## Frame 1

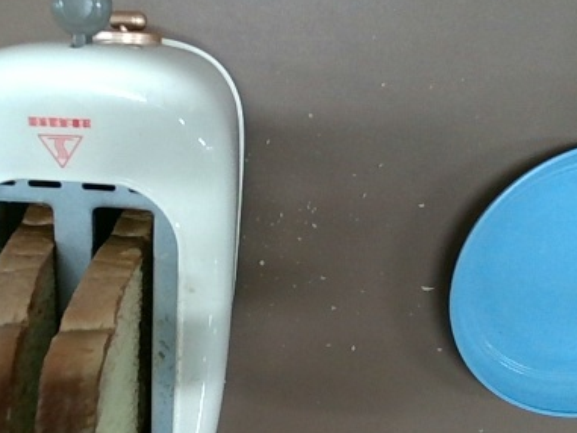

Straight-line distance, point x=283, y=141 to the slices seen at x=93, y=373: 0.238 metres.
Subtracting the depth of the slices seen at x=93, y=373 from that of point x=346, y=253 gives 0.235 metres.
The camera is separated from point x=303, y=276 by 0.415 metres.
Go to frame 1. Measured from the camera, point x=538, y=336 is 0.437 metres away.
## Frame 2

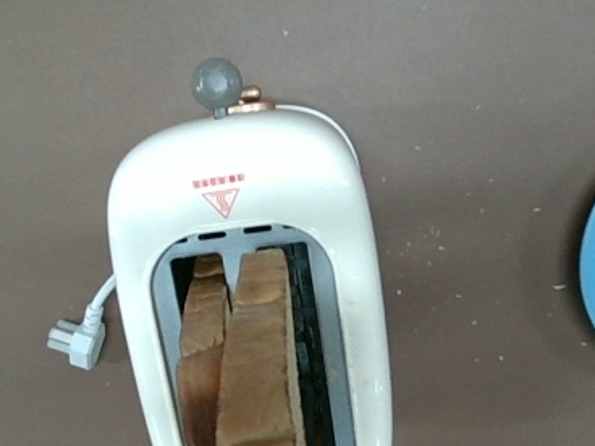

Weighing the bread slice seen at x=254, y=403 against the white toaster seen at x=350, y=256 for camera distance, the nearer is the bread slice.
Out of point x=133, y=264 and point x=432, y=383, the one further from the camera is point x=432, y=383.
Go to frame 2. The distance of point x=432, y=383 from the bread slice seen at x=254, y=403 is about 0.351 metres.
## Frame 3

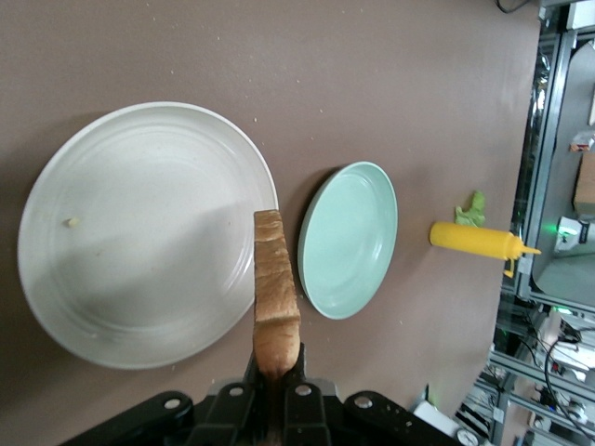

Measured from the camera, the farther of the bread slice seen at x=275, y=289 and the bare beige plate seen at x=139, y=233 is the bare beige plate.
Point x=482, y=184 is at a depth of 0.926 metres.
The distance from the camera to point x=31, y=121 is 0.215 metres.
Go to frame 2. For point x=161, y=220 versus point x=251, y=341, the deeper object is point x=161, y=220.
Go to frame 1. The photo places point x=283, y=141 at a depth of 0.388 metres.
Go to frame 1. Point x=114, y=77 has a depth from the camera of 0.216 metres.
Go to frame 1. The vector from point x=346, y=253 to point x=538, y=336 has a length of 0.152 metres.
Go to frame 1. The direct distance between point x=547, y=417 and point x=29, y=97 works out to 0.436 metres.
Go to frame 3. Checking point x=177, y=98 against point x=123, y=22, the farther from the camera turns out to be point x=177, y=98.
